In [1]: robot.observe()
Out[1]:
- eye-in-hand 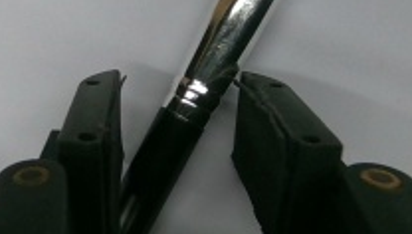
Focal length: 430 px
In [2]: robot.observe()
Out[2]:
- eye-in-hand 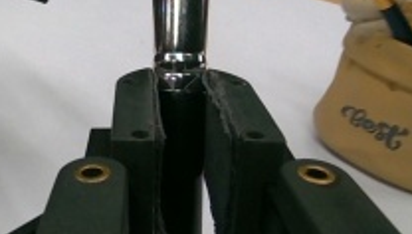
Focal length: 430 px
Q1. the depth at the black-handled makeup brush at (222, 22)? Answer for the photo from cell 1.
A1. The black-handled makeup brush at (222, 22) has a depth from the camera of 3.5 inches.

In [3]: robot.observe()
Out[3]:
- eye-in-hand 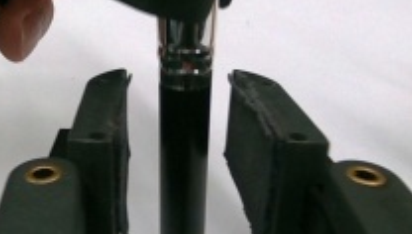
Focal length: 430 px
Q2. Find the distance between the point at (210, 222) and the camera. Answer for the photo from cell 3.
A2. The point at (210, 222) sits 7.2 inches from the camera.

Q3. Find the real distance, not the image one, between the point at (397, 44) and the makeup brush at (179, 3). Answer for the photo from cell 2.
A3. Measured point to point, the point at (397, 44) and the makeup brush at (179, 3) are 5.9 inches apart.

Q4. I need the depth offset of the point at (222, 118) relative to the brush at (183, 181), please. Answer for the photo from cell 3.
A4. Relative to the brush at (183, 181), the point at (222, 118) is further back by 6.0 inches.

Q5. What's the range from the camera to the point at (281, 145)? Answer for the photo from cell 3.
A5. The range from the camera to the point at (281, 145) is 2.7 inches.

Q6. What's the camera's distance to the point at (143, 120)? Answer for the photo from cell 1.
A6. From where the picture was taken, the point at (143, 120) is about 4.4 inches away.

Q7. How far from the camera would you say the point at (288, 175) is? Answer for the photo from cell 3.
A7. The point at (288, 175) lies at roughly 2.8 inches from the camera.

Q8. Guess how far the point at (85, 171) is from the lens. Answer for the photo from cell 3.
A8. The distance between the camera and the point at (85, 171) comes out to 2.9 inches.

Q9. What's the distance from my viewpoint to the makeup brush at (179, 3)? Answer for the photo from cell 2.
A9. As far as I can tell, the makeup brush at (179, 3) is 3.3 inches from the camera.

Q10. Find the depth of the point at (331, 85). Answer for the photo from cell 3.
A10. The camera is separated from the point at (331, 85) by 10.9 inches.

